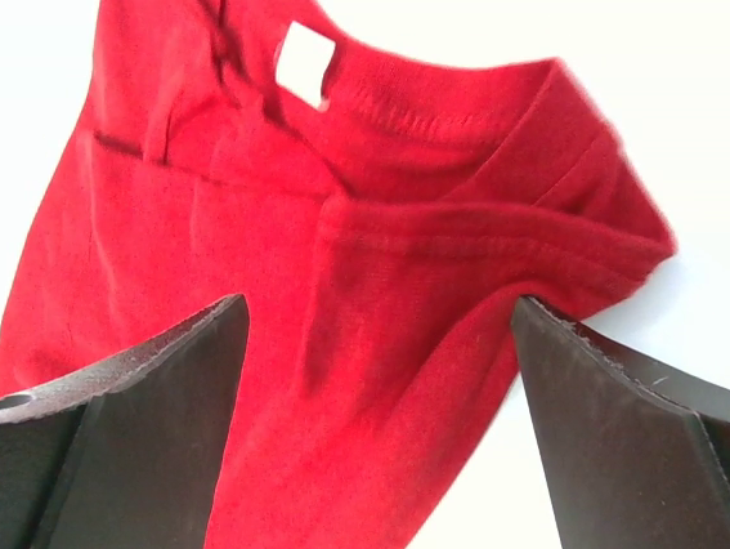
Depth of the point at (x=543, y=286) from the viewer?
16.2 centimeters

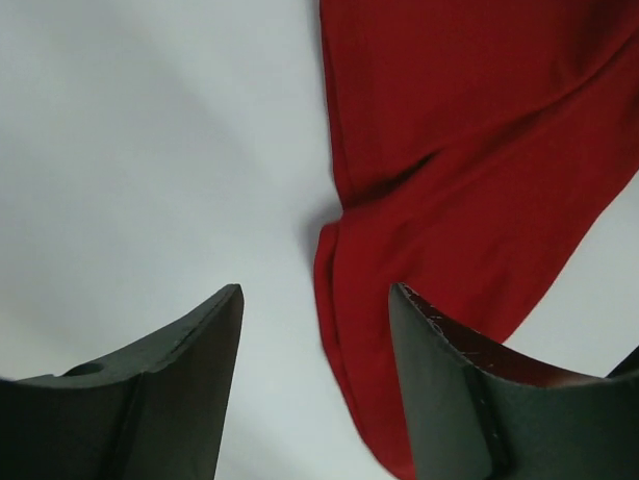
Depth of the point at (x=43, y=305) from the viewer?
27.1 centimeters

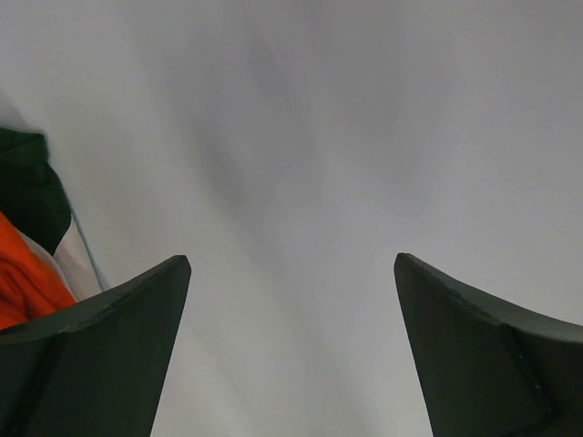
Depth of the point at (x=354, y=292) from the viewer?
24.9 centimeters

